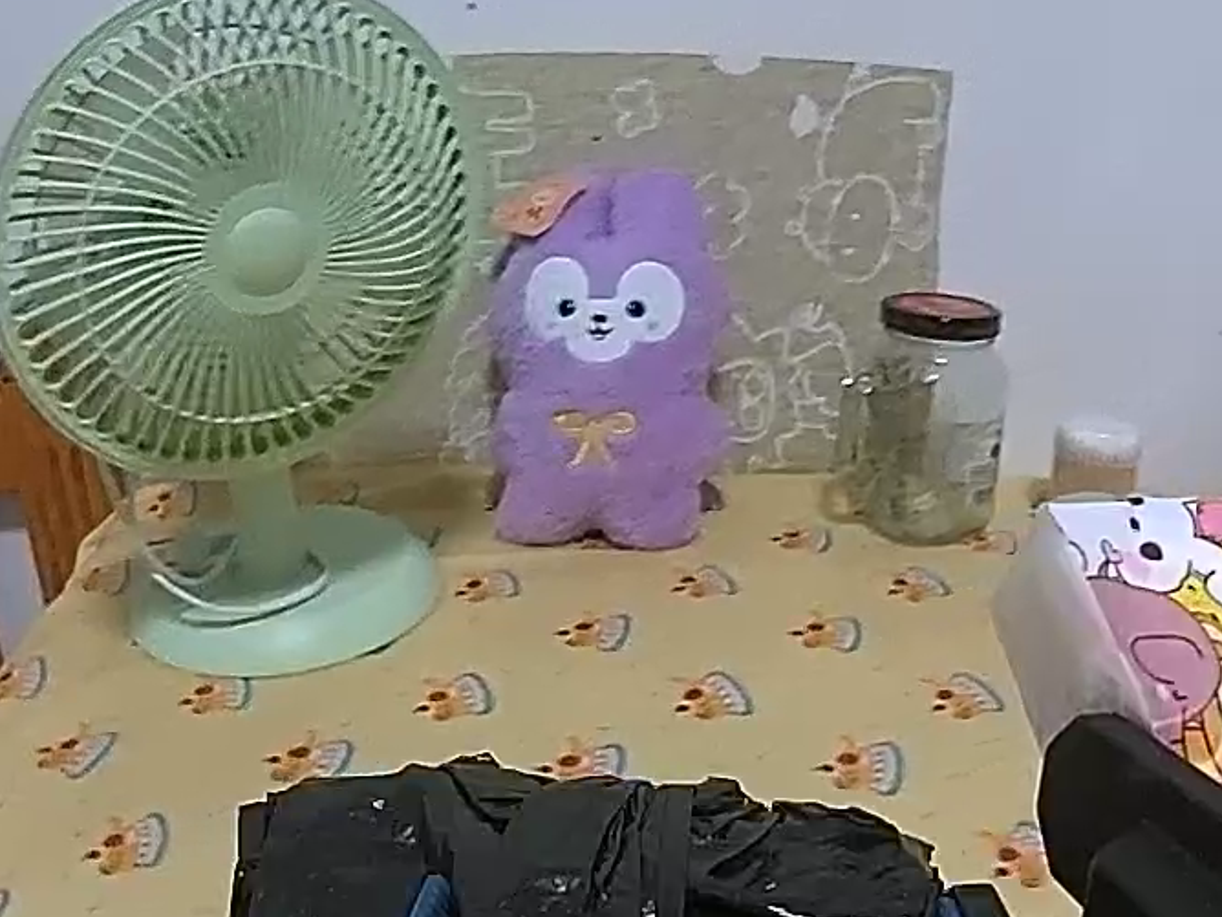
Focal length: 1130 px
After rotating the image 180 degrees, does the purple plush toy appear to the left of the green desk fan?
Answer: yes
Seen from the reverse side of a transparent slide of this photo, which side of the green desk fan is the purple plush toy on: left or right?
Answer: left
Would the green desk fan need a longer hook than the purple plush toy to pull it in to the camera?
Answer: no
